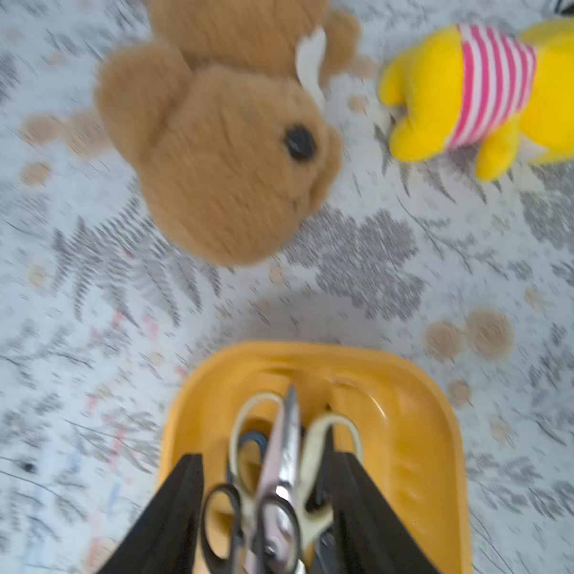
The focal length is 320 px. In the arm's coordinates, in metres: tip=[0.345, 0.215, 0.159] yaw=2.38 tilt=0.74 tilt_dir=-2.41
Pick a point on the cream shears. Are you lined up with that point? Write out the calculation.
Cream shears: pixel (311, 461)
Going straight down, the gripper lands at: (255, 420)
Offset right in the image: about 0.033 m
Offset up in the image: about -0.019 m
Image right, in the arm's axes = (cos(yaw), sin(yaw)) = (cos(2.38), sin(2.38)) = (-0.724, 0.690)
Image up, in the arm's axes = (-sin(yaw), cos(yaw)) = (-0.690, -0.724)
Move = offset right * image right + offset up * image up = 0.033 * (-0.724, 0.690) + (-0.019) * (-0.690, -0.724) = (-0.011, 0.037) m
New position = tip + move = (0.345, 0.215) + (-0.011, 0.037) = (0.334, 0.252) m
Distance to move = sqrt((-0.011)^2 + 0.037^2) = 0.039 m
Lined up (within 0.02 m)? 0.039 >= 0.02, so no
